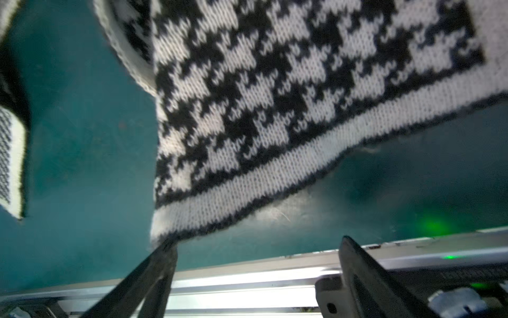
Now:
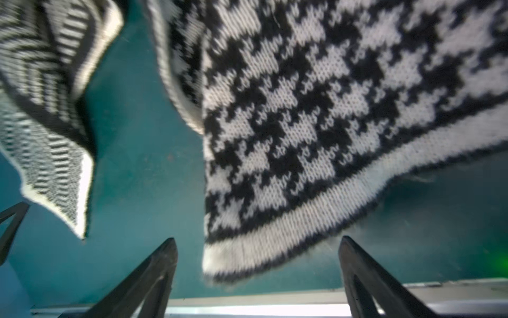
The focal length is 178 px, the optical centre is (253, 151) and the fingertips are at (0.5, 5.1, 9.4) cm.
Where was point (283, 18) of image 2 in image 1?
out of view
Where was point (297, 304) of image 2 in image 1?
[255, 272]
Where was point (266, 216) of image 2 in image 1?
[217, 178]
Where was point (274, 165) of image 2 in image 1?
[229, 128]
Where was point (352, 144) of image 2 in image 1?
[307, 111]
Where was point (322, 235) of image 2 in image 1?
[269, 198]
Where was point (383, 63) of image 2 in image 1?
[343, 29]
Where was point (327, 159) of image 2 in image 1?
[282, 125]
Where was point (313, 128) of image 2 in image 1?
[270, 92]
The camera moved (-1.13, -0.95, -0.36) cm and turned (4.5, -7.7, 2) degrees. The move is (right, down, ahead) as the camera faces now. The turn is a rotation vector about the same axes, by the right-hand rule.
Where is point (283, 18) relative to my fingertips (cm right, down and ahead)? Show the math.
Match in image 1: out of view, so can't triangulate
Depth by eye ≈ 9.8 cm
Right of the camera ≈ 1.6 cm
Down from the camera ≈ -6.8 cm
Offset = (right, down, depth) - fingertips = (1.6, -6.8, 9.8) - (0.5, 5.1, 9.4) = (1.1, -11.9, 0.4) cm
Between the fingers? no
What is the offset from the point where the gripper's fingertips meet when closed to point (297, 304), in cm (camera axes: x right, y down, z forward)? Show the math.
Match in image 1: (255, 272)
Lens distortion: small
With the camera's turn undone = (255, 272) rotated by (-4.5, 7.7, -2) degrees = (285, 295)
Shift in x = 285 - 297 = -12 px
Pixels from centre = 285 - 253 = 32 px
Depth = (focal length · move right - pixels from centre · move ahead) / shift = (178 · (-1.13) - 32 · (-0.36)) / (-12) = (-201.14 - (-11.52)) / (-12) = -189.62 / (-12) = 15.8 cm
Right of the camera ≈ 3.9 cm
Down from the camera ≈ 12.7 cm
Offset = (right, down, depth) - fingertips = (3.9, 12.7, 15.8) - (0.5, 5.1, 9.4) = (3.4, 7.6, 6.4) cm
Between the fingers? no
